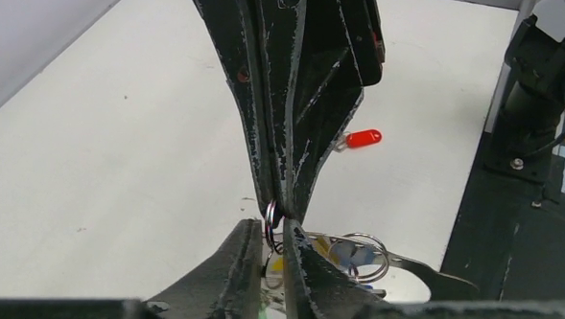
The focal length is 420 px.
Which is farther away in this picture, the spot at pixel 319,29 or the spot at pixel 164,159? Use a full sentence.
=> In this photo, of the spot at pixel 319,29 and the spot at pixel 164,159, the more distant one is the spot at pixel 164,159.
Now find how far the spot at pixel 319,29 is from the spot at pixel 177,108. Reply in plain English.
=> Straight-line distance, the spot at pixel 177,108 to the spot at pixel 319,29: 483 mm.
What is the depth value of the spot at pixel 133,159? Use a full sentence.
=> The depth at the spot at pixel 133,159 is 567 mm.
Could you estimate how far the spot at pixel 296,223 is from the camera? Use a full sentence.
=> From the lens, the spot at pixel 296,223 is about 137 mm away.
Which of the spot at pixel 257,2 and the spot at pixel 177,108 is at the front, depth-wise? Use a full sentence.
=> When the spot at pixel 257,2 and the spot at pixel 177,108 are compared by distance to the camera, the closer is the spot at pixel 257,2.
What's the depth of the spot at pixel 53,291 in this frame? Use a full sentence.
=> The depth at the spot at pixel 53,291 is 461 mm.
